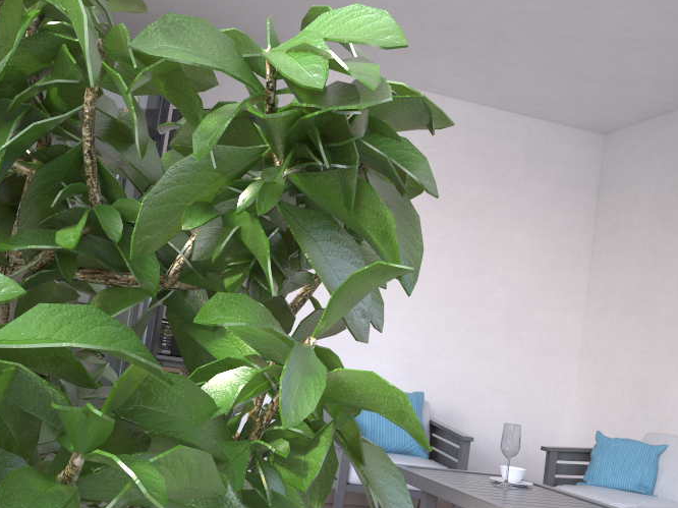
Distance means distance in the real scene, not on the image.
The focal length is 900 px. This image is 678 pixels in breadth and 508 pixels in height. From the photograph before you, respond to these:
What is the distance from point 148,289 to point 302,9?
16.7 ft

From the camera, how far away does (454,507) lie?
5.28 meters

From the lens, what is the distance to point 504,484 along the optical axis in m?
4.01

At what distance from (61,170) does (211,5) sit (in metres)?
5.26

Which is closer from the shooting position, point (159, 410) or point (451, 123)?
point (159, 410)

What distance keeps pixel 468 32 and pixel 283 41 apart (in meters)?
1.24

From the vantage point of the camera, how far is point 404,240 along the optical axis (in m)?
0.32

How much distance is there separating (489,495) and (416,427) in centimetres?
355

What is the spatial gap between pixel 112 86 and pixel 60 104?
0.07 ft

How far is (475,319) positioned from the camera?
637cm

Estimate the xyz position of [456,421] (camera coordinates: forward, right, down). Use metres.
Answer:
(6.27, 0.82, 1.18)

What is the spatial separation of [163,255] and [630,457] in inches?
207

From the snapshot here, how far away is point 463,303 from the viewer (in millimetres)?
6355

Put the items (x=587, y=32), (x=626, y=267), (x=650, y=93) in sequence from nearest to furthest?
(x=587, y=32)
(x=650, y=93)
(x=626, y=267)

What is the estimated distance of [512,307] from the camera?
21.2 ft

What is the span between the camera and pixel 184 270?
0.35m

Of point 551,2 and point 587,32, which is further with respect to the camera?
point 587,32

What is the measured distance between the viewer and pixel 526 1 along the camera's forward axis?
15.4 ft

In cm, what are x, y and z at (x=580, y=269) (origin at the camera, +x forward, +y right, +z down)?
(667, 180, 11)

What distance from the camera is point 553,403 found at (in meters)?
6.52

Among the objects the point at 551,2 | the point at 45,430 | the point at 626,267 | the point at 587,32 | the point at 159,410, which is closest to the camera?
the point at 159,410

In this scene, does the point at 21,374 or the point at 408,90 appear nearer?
the point at 21,374

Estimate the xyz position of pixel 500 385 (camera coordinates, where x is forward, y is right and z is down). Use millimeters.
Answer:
(6395, 1153, 938)
